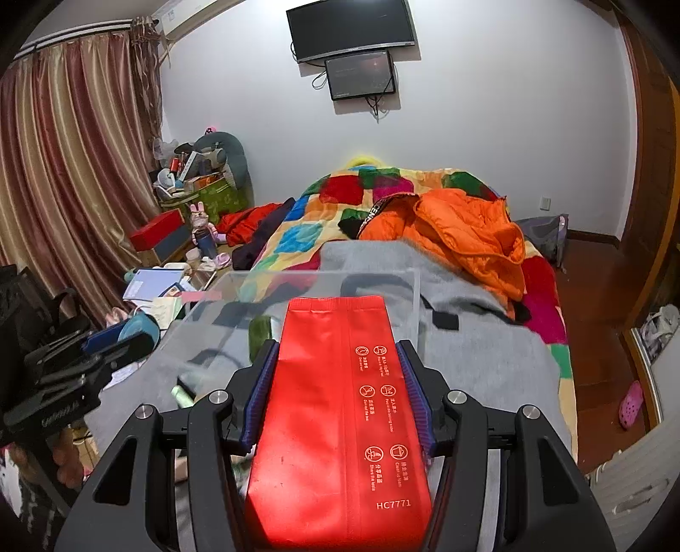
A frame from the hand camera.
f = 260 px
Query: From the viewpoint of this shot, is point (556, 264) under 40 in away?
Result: no
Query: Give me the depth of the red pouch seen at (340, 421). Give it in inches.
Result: 3.2 in
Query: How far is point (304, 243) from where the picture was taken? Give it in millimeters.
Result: 741 mm
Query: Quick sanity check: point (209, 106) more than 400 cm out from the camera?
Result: no
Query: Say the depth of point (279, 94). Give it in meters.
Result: 1.434 m
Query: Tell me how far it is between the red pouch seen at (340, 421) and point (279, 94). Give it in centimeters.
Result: 193.2 cm
